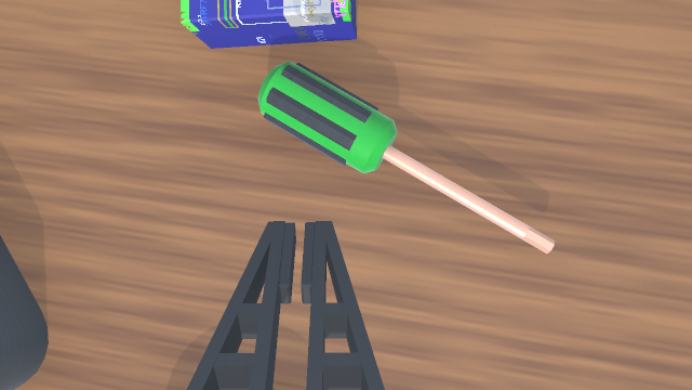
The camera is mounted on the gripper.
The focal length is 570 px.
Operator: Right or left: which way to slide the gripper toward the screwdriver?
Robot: right
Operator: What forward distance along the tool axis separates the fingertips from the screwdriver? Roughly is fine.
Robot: about 6 centimetres
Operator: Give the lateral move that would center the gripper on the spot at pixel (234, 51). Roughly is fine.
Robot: 3 centimetres to the left
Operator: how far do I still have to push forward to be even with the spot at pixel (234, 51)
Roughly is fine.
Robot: about 10 centimetres
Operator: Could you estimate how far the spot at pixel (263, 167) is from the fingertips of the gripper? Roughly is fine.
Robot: about 8 centimetres
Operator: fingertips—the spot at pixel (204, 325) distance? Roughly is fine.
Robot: about 10 centimetres
